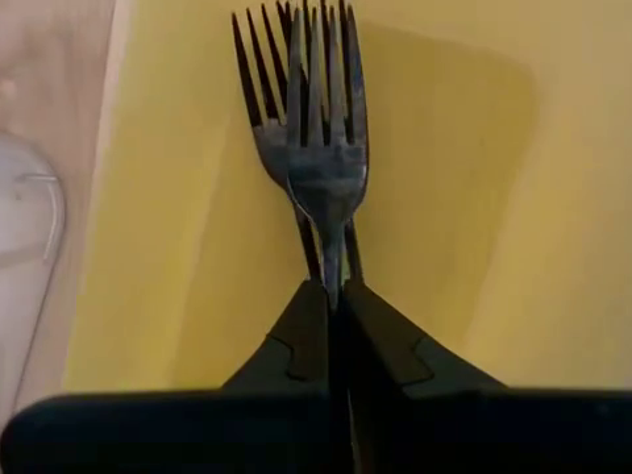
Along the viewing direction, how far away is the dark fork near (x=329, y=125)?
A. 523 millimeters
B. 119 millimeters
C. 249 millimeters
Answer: B
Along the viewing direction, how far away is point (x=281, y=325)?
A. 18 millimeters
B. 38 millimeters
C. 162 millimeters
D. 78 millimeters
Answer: D
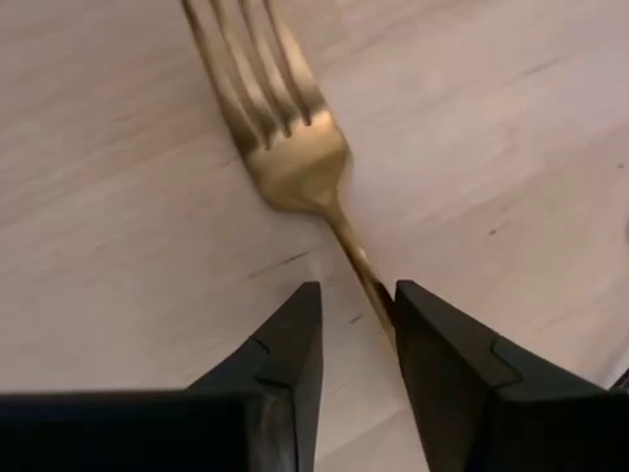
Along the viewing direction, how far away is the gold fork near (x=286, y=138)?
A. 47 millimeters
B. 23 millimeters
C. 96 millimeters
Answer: C
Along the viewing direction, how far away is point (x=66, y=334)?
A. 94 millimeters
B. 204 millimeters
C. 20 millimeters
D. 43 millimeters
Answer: A
